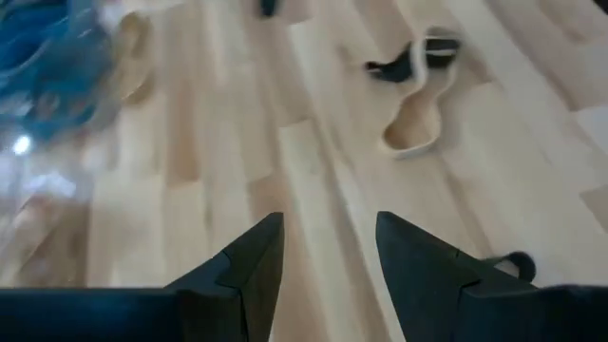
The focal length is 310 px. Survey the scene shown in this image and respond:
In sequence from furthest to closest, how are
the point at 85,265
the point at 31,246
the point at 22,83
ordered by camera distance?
the point at 22,83 > the point at 85,265 > the point at 31,246

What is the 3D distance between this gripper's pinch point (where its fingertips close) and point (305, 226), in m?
0.166

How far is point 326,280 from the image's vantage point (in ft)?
0.823

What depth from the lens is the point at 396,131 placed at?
0.970 feet

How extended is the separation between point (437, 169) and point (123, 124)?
34.5 centimetres

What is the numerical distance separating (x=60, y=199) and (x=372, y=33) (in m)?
0.371

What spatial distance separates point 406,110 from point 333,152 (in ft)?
0.274

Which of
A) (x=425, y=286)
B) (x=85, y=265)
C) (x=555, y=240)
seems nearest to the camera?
(x=425, y=286)

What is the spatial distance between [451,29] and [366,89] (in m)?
0.121

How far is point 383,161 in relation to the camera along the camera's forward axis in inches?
11.27

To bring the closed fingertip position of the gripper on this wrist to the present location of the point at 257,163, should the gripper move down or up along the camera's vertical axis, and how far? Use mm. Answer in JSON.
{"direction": "up", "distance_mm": 29}

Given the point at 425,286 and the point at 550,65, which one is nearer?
the point at 425,286

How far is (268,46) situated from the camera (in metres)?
0.371

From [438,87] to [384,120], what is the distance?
64 mm

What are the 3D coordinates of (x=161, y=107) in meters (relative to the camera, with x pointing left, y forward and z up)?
(0.170, 0.359, 0.077)

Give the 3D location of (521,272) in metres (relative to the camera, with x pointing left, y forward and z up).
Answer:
(-0.149, 0.210, -0.068)

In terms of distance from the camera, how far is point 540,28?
31.7cm

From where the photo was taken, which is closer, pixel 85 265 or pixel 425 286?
pixel 425 286

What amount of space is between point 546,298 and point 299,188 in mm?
250

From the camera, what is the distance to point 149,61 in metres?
0.395

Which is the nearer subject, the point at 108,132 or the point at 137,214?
the point at 137,214

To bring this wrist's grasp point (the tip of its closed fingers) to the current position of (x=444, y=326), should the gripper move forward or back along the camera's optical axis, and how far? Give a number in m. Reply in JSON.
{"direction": "back", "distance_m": 0.044}

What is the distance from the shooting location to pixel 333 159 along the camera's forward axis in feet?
0.967

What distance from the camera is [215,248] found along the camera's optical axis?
278 mm

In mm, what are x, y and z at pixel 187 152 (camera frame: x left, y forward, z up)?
(126, 327, 22)

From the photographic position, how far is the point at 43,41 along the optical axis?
362 millimetres

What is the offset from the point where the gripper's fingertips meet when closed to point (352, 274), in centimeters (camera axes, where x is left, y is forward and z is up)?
(-2.8, 14.0, -6.3)
